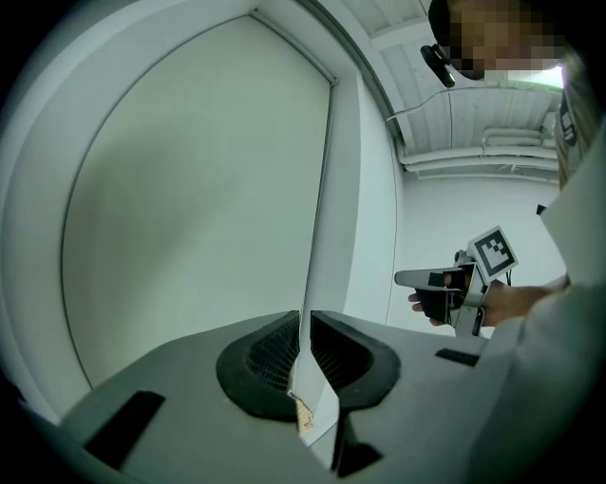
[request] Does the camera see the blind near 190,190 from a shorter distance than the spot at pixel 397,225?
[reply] Yep.
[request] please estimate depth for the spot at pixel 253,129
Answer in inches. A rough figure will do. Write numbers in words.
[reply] Sixteen inches.
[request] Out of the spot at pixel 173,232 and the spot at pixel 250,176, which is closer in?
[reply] The spot at pixel 173,232.
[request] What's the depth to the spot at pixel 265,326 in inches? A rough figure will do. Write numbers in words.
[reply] Three inches.
